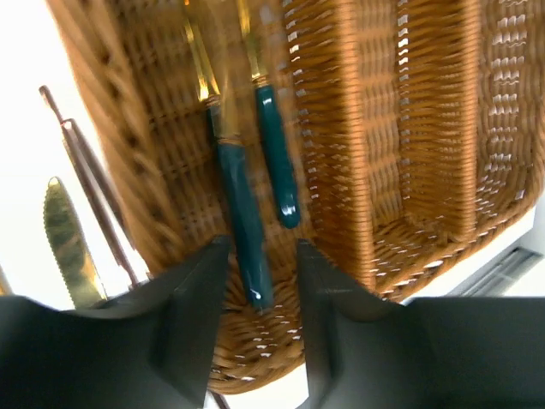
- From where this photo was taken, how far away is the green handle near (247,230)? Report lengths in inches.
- 7.2 inches or so.
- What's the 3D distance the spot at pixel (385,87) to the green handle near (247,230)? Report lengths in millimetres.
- 133 millimetres
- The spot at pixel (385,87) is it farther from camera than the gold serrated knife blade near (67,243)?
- Yep
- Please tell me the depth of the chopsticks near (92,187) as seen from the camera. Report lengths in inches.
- Looks like 6.2 inches.
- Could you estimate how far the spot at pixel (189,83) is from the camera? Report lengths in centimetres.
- Its depth is about 15.9 centimetres.
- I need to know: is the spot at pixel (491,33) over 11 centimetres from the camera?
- Yep
